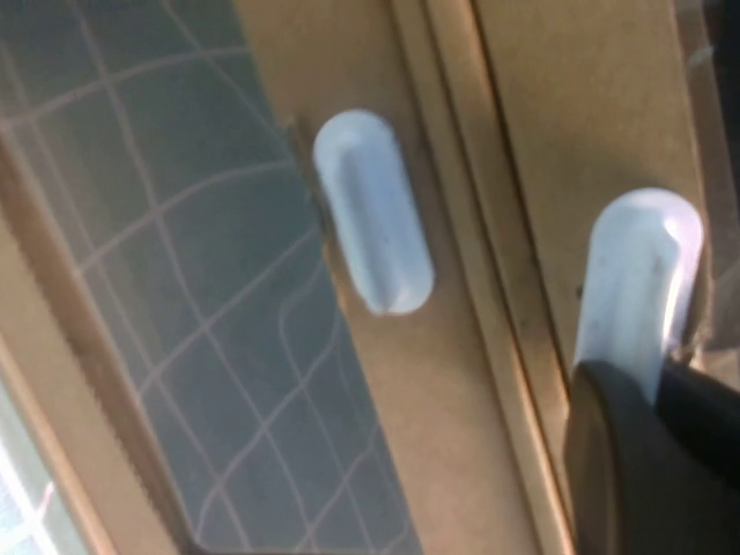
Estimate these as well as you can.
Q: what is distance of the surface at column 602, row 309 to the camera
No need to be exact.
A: 10 centimetres.
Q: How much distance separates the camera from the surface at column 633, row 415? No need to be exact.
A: 9 centimetres.
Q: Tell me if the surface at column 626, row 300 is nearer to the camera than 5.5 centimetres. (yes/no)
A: No.
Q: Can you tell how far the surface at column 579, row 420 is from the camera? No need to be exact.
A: 10 centimetres.
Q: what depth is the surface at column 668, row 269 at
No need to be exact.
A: 10 centimetres.
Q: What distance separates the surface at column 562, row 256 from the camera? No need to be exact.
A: 11 centimetres.
